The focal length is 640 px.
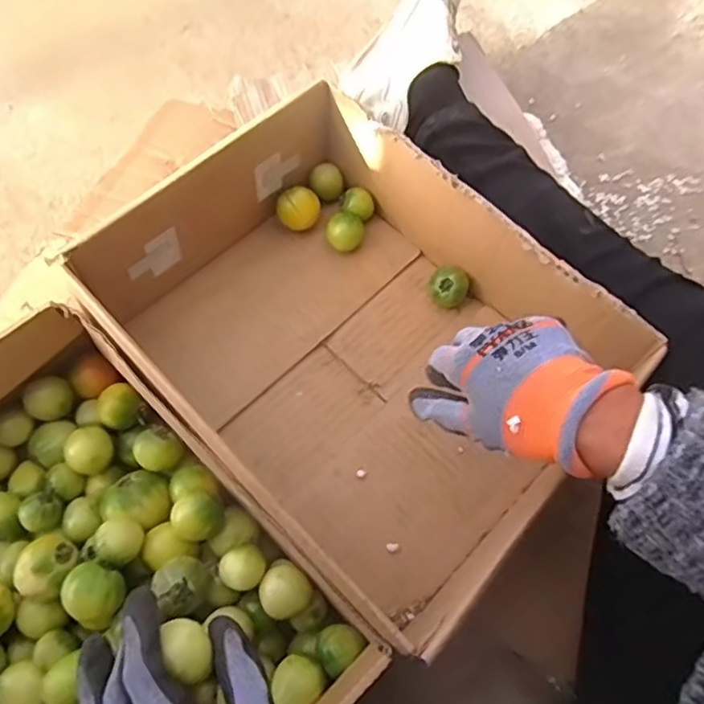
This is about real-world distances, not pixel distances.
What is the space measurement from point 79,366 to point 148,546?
15.8 centimetres

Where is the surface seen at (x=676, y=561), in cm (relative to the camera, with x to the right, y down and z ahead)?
(16.4, 10.6, 32.1)

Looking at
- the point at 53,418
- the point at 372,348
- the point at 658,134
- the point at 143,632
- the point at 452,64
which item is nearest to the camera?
the point at 143,632

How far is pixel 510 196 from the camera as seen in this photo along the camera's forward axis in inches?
20.82

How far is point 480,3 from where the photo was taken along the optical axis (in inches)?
34.77

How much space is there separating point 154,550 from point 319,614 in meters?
0.122

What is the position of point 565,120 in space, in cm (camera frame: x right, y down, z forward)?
(26.3, -28.6, 78.2)

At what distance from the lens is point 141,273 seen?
509 millimetres

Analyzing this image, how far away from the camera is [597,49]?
0.855 m

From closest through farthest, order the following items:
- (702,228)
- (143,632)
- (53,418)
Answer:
(143,632) → (53,418) → (702,228)

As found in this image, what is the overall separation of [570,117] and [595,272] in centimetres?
37.1

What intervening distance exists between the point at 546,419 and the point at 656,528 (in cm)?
7.5

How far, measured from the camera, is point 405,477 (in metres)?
0.506

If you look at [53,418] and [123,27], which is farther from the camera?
[123,27]

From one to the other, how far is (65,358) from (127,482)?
0.117m

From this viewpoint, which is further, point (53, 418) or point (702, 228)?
point (702, 228)

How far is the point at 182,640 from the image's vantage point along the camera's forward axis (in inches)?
13.35

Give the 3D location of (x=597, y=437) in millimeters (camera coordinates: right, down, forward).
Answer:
(128, 45, 331)

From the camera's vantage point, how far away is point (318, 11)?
881mm

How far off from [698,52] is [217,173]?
0.712 metres

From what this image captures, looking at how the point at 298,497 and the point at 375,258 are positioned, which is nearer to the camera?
the point at 298,497

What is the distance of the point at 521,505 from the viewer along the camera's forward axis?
1.660 ft

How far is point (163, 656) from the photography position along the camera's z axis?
0.330m
